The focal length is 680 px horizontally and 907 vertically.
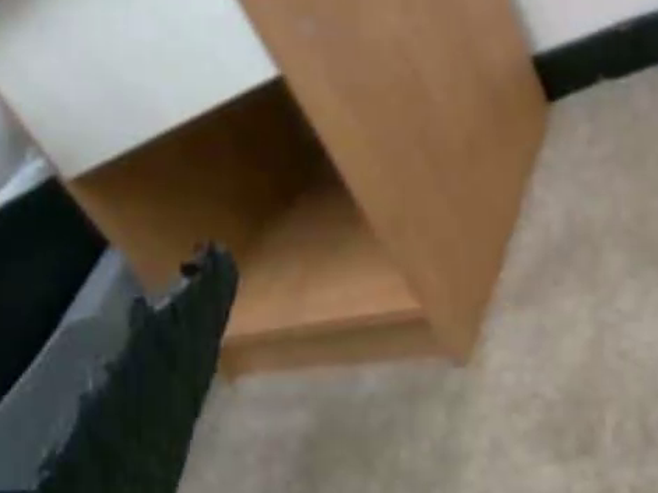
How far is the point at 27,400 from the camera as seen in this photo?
97 millimetres

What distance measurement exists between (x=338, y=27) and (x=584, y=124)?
0.332m

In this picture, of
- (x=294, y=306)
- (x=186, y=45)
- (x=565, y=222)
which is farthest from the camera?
(x=294, y=306)

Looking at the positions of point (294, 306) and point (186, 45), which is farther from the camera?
point (294, 306)

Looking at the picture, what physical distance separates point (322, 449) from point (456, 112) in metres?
0.301

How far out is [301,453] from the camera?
2.467 ft

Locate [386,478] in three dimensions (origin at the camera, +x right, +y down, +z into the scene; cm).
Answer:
(5.6, 16.5, 64.3)

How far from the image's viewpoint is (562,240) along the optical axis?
670 millimetres

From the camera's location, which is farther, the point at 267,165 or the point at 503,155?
the point at 267,165

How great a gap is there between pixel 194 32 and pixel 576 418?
0.383 m

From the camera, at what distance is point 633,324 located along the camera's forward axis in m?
0.547

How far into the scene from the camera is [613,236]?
2.048 feet

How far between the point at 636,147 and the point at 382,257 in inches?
11.26

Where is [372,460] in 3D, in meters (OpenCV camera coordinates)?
(0.045, 0.158, 0.669)

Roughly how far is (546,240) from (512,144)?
0.108 m

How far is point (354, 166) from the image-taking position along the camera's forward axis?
0.590 m

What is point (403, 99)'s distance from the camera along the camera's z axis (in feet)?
2.099

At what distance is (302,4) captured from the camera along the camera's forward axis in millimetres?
570

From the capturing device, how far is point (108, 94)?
66.5 cm

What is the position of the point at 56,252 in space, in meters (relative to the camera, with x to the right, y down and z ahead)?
(-0.320, 0.006, 0.899)

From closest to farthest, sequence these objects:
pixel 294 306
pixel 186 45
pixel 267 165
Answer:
pixel 186 45
pixel 294 306
pixel 267 165

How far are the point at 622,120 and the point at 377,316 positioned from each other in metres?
0.318

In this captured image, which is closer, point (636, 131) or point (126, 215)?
point (636, 131)
